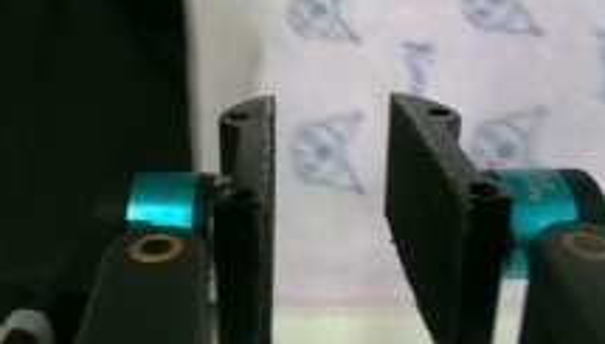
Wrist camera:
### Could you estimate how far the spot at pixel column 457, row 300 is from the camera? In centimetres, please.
~8.6 cm.

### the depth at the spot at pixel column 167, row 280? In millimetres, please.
~65 mm.

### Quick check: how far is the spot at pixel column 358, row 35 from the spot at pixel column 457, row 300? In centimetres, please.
~14.6 cm.

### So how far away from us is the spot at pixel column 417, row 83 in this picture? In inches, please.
~8.3 in.

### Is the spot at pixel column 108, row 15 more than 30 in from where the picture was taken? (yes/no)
No.

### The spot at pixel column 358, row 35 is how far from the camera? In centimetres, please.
~21.6 cm.

